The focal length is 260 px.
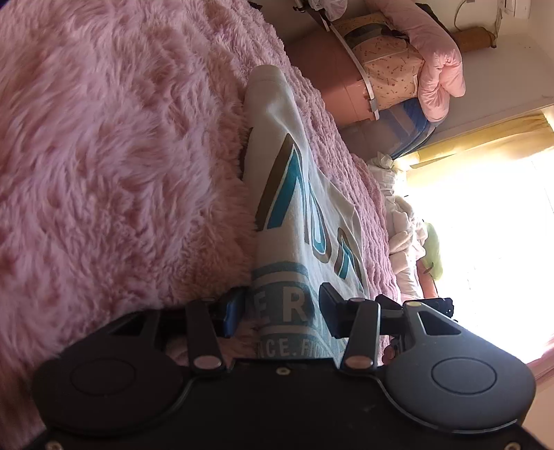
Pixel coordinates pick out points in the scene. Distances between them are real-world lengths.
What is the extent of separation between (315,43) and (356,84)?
40.7 centimetres

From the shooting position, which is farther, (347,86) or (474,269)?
(474,269)

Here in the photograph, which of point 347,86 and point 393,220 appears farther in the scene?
point 393,220

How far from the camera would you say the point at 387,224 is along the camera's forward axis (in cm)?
129.0

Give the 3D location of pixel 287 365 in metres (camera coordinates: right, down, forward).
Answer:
(0.001, 0.037, 0.061)

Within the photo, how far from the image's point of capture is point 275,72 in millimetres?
223

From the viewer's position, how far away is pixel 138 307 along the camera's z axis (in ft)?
0.285

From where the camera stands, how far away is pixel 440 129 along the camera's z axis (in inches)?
53.77

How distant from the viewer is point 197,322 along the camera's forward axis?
0.255 feet

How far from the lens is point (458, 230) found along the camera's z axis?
4.922ft

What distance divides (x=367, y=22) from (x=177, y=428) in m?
1.618

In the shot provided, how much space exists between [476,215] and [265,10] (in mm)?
1849

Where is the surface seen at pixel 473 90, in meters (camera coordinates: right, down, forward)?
(1.322, -0.955, 1.260)

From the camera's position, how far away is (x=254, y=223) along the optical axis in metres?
0.166

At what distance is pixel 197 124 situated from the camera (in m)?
0.140

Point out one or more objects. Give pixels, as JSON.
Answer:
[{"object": "pink fluffy bedspread", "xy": [114, 145]}, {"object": "bright window", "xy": [485, 225]}, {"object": "white T-shirt", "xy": [294, 215]}]

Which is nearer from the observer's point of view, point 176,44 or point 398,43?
point 176,44

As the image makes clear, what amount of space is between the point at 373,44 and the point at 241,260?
1.354m
